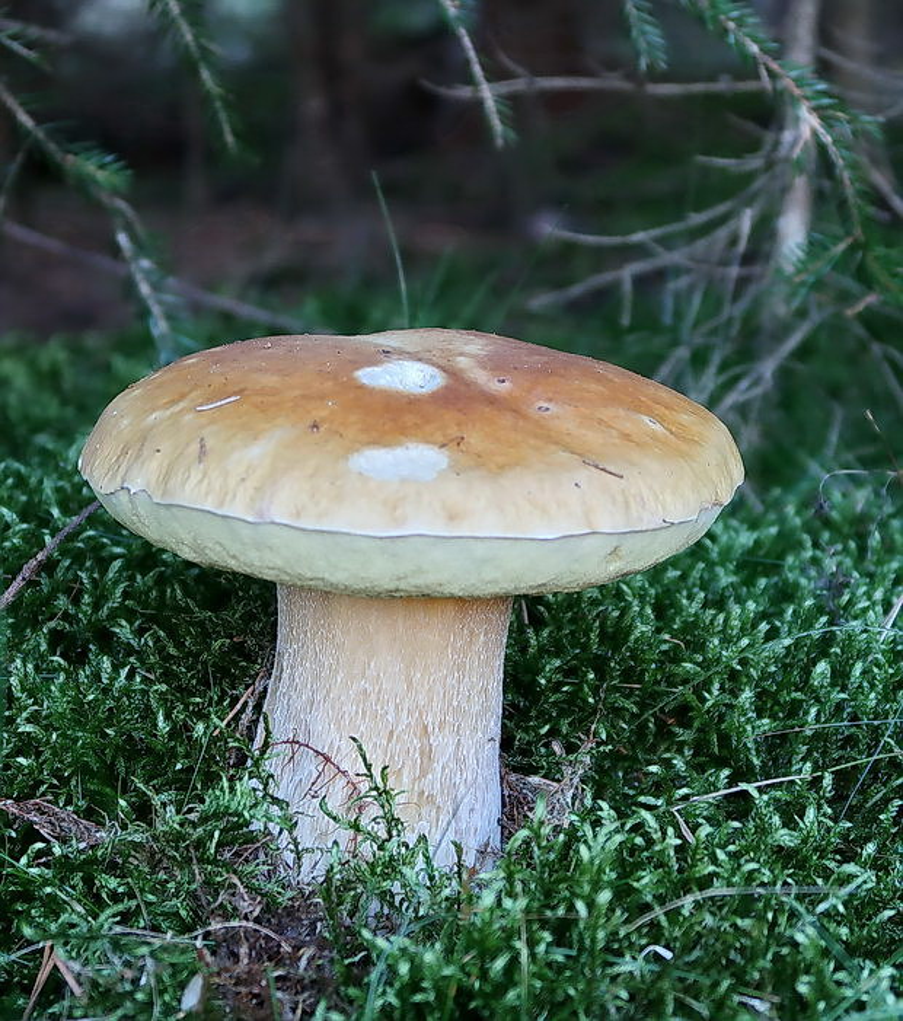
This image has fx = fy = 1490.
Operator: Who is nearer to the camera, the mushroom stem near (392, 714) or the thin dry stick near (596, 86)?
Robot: The mushroom stem, I think.
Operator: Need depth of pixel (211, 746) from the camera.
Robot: It's about 40.6 cm away.
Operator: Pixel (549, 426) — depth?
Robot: Pixel (549, 426) sits about 34.0 cm away.
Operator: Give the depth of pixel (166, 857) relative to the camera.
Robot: Its depth is about 37.4 cm.
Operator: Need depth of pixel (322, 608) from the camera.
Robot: Maybe 37.4 cm.
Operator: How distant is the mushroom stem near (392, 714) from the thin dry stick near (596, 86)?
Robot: I get 31.7 cm.
